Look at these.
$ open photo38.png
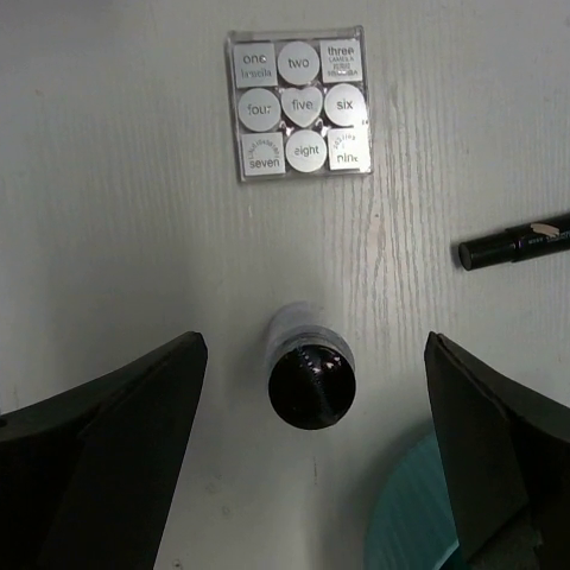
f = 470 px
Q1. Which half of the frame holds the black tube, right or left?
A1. right

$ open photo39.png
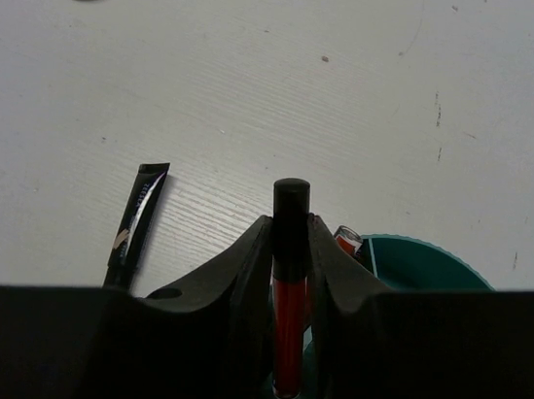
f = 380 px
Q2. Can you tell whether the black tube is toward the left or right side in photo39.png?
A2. left

